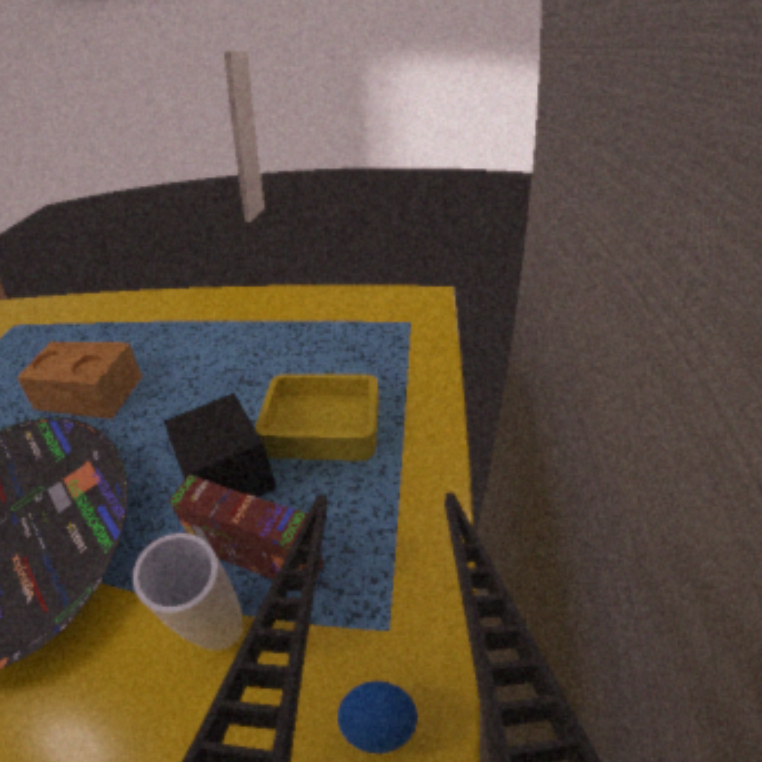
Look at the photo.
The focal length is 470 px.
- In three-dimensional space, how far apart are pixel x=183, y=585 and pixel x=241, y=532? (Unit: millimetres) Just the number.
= 56
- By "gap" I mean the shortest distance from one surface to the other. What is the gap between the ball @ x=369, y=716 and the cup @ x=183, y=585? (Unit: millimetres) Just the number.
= 78
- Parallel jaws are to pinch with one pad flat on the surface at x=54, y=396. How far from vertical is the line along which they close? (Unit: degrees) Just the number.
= 90
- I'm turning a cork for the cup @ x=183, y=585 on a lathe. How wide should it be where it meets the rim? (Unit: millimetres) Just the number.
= 44
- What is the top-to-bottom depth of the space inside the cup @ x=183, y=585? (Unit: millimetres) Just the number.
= 74
